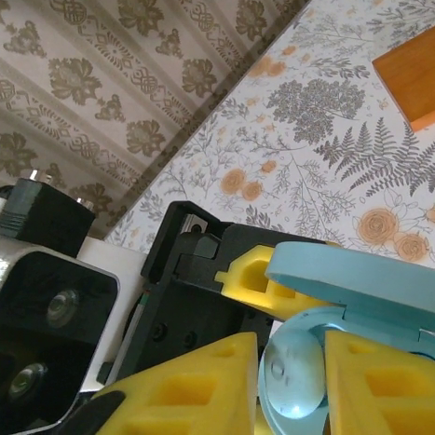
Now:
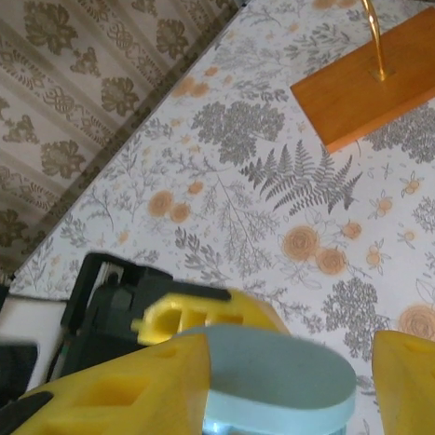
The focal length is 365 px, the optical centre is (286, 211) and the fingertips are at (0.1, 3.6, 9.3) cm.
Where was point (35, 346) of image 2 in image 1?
[116, 283]
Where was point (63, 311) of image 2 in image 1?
[144, 261]
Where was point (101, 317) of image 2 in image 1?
[182, 266]
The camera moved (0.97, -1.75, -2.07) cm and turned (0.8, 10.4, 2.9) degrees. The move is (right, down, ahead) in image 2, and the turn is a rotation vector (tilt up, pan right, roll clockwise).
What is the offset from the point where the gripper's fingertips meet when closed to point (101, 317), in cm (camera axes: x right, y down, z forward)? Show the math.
Same point in image 1: (182, 266)
Lens distortion: small
Without the rotation = (182, 266) rotated by (-0.8, -10.4, -2.9) degrees = (109, 283)
Disparity in y = 283 − 317 = -34 px
Pixels from centre = 283 − 211 = 72 px
Depth = (focal length × move down − pixels from centre × move ahead) / disparity = (365 × (-1.75) − 72 × (-2.07)) / (-34) = (-638.75 − (-149.04)) / (-34) = -489.71 / (-34) = 14.4 cm
Right of the camera = (x − centre x) × depth / focal length = (101 − 286) × 14.4 / 365 = -7.3 cm
Down from the camera = (y − centre y) × depth / focal length = (317 − 211) × 14.4 / 365 = 4.2 cm
From the fingertips = (right, down, depth) − fingertips = (-7.3, 4.2, 14.4) − (0.1, 3.6, 9.3) = (-7.4, 0.6, 5.1) cm
Between the fingers? no
